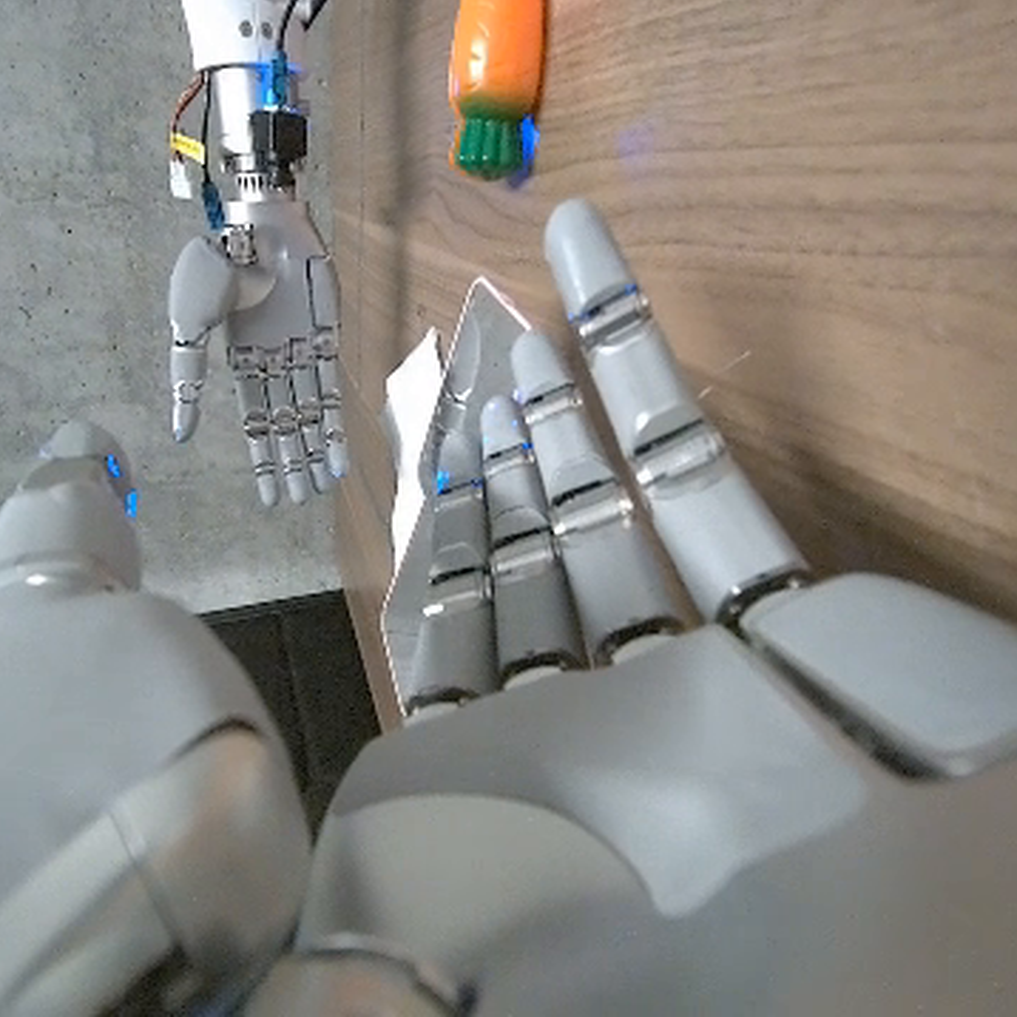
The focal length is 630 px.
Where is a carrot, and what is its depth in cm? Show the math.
Location: (498, 52)
Opposite edges: (450, 88), (541, 88)
Size in pixels = 541 - 450 = 91 px
Actual size ≈ 3.9 cm
Depth = focal length × actual size / size in pixels = 630 × 3.9 / 91 = 27.0 cm
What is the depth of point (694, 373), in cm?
19.9
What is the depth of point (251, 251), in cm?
44.3
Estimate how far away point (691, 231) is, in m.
0.196
